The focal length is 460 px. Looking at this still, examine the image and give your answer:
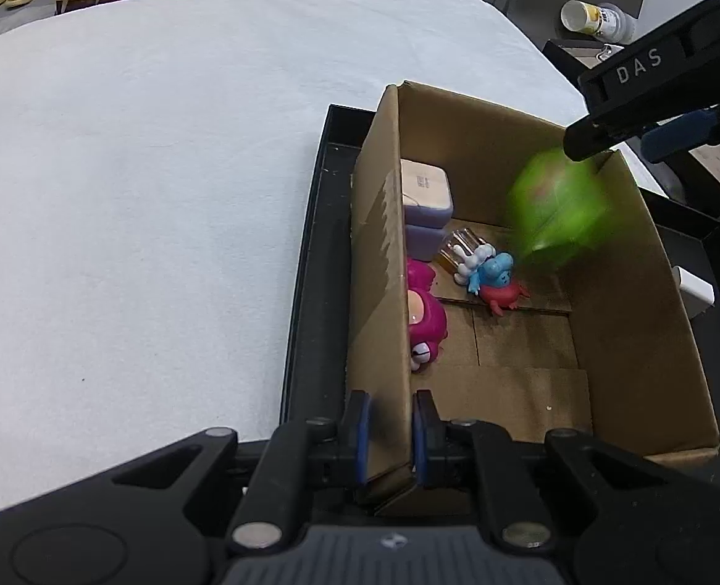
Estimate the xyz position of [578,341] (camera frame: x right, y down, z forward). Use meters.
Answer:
(0.140, 0.031, 0.271)

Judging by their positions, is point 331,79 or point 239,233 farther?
point 331,79

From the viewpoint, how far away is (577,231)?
0.238m

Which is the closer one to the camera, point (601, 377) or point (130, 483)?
point (130, 483)

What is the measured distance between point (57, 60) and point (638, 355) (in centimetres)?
51.9

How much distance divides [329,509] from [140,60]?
0.388m

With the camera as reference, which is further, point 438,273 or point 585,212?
point 438,273

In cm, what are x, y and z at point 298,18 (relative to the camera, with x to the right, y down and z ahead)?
(-7.0, -29.2, 43.0)

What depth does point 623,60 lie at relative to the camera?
0.117 meters

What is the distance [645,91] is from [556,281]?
0.645 feet

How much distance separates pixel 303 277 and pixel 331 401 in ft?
0.237

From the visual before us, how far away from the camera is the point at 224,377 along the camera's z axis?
0.744 feet

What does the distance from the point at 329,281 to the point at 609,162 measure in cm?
19.3

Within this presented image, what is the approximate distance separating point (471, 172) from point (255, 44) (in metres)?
0.261

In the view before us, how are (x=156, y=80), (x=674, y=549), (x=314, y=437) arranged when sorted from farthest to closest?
(x=156, y=80) > (x=314, y=437) > (x=674, y=549)

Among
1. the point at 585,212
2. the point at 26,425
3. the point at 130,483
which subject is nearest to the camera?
the point at 130,483

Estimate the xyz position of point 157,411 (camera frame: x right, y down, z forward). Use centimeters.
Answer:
(-10.1, 5.8, 20.8)

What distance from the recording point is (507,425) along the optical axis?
233mm

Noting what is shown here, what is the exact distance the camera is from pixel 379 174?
0.219m

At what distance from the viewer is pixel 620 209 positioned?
0.801 ft

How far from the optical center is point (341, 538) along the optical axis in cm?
5.7

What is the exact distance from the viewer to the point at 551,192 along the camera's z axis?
248 mm

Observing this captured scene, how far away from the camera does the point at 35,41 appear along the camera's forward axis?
13.18 inches
